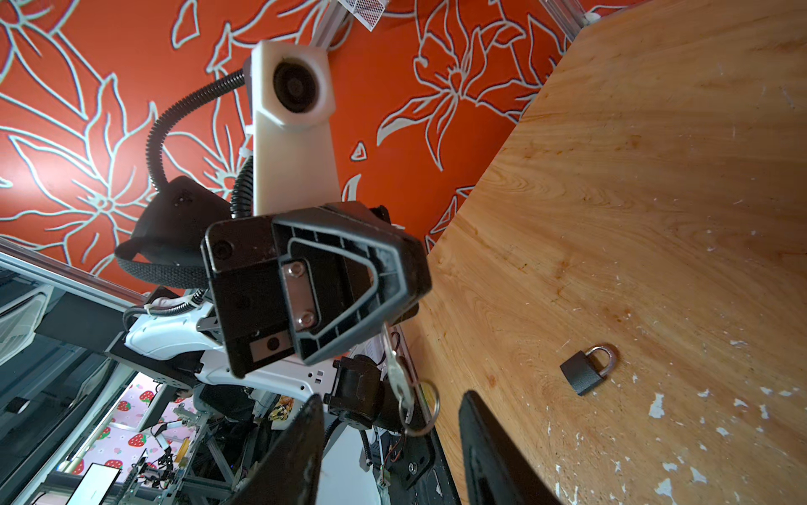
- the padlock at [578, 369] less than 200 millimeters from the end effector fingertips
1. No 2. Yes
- 1
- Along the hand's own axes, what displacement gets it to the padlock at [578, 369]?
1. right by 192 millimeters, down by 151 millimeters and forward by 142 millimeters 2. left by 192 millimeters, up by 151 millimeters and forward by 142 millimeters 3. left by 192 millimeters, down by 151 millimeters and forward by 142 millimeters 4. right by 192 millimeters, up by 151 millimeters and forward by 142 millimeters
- 1
